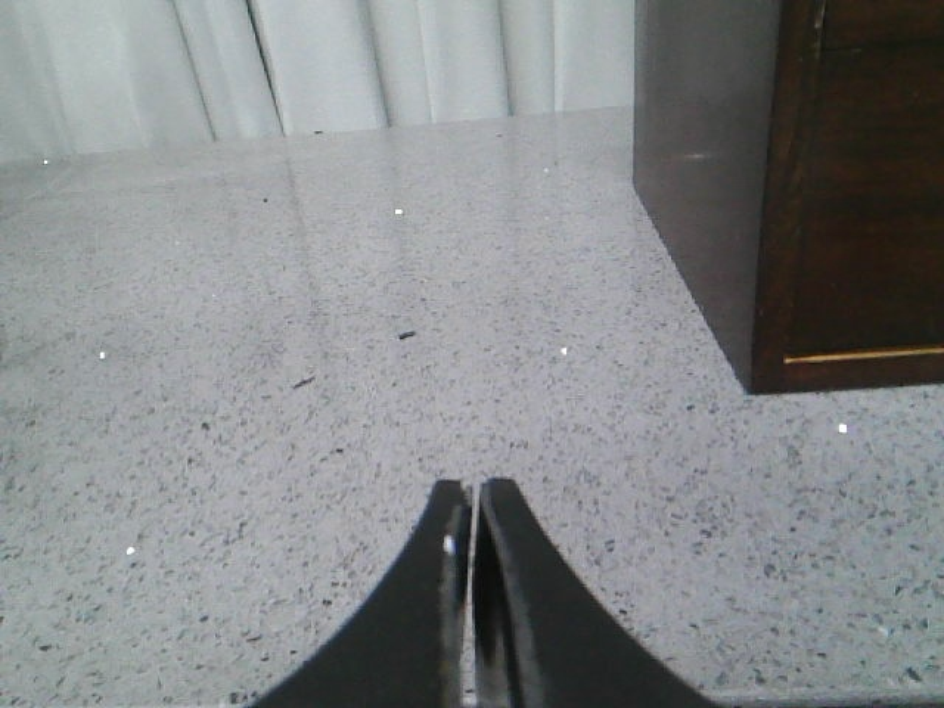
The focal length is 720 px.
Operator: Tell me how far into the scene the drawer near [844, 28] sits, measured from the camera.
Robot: 20.6 centimeters.
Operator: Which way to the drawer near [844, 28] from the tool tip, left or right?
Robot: Right.
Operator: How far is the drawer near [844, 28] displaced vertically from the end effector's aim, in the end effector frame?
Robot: Up: 7.7 centimeters.
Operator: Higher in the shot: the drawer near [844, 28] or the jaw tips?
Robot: The drawer near [844, 28].
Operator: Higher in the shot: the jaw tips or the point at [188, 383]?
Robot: The point at [188, 383].
